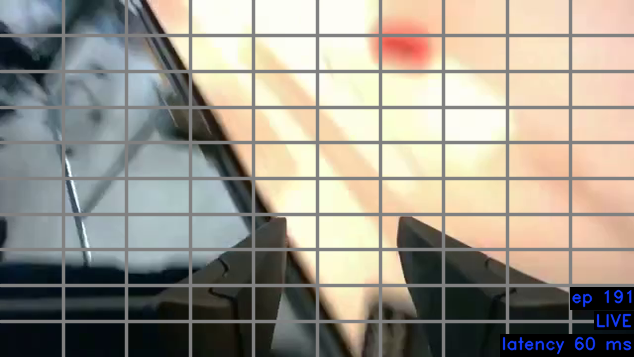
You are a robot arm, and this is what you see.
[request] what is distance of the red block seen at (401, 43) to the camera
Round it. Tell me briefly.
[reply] 10 inches or so.
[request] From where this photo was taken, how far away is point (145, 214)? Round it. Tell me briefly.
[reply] 65 inches.
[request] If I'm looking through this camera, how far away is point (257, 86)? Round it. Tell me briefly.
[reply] Approximately 13 inches.
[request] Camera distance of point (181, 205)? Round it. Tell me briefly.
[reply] Its depth is about 60 inches.
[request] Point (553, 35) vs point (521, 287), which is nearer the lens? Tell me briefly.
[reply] Point (521, 287) is closest.
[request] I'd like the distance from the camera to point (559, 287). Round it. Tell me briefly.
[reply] About 7 inches from the camera.
